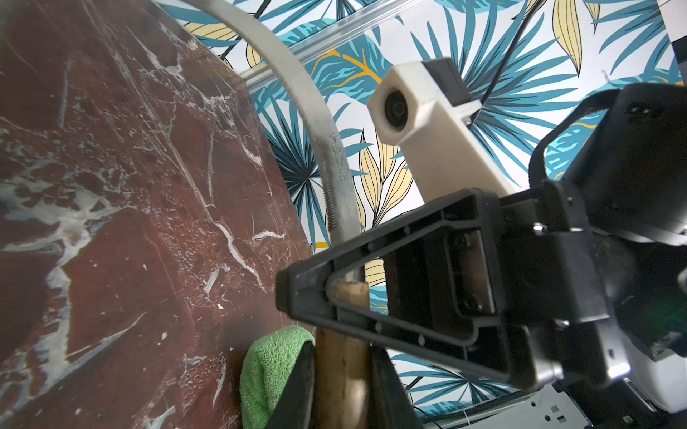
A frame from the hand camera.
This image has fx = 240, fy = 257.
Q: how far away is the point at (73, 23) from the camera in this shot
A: 20.0 cm
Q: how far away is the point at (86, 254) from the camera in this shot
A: 15.3 cm
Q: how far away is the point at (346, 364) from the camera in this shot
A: 7.8 cm
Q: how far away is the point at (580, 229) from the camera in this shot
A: 8.3 cm
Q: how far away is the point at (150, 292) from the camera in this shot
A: 18.3 cm
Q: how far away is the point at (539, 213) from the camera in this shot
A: 9.1 cm
